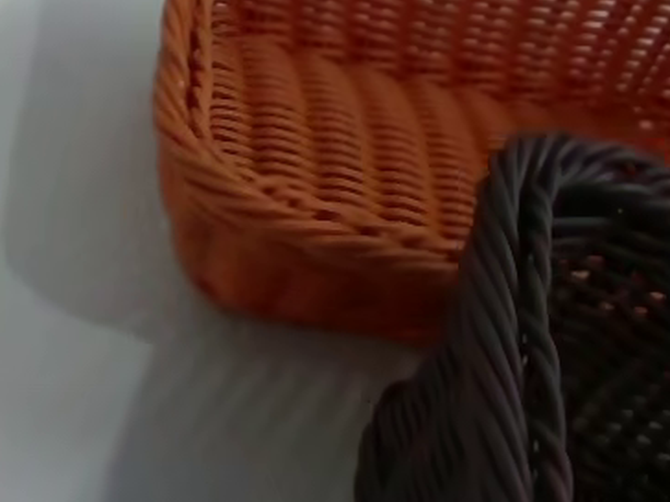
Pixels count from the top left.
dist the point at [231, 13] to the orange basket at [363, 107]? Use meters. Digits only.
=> 0.067
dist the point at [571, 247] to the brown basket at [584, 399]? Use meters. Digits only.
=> 0.064
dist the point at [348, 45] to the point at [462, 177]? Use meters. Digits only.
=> 0.078
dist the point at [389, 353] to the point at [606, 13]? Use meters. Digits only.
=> 0.183
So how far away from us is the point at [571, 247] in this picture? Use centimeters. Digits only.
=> 32.4
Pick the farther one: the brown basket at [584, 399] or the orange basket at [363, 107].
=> orange basket
